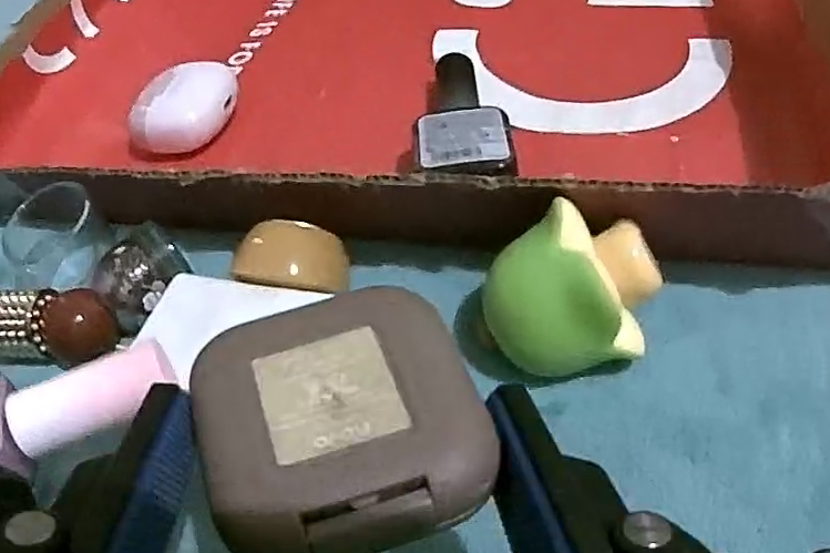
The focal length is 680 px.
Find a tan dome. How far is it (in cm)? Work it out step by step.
Location: (290, 257)
Endpoints: (237, 247), (350, 263)
Size in the image = √((350 - 237)² + (263 - 247)²) = 114 px
True size ≈ 3.4 cm
Depth = focal length × true size / size in the image = 680 × 3.4 / 114 = 20.3 cm
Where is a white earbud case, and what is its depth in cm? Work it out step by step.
Location: (185, 108)
Endpoints: (129, 113), (235, 105)
Size in the image = √((235 - 129)² + (113 - 105)²) = 106 px
True size ≈ 4.7 cm
Depth = focal length × true size / size in the image = 680 × 4.7 / 106 = 30.2 cm
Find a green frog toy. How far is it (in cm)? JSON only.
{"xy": [556, 307], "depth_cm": 16.0}
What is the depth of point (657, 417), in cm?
15.9
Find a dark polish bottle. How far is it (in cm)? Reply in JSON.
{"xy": [462, 124], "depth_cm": 22.7}
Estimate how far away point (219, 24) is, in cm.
37.3
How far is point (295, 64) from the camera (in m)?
0.324
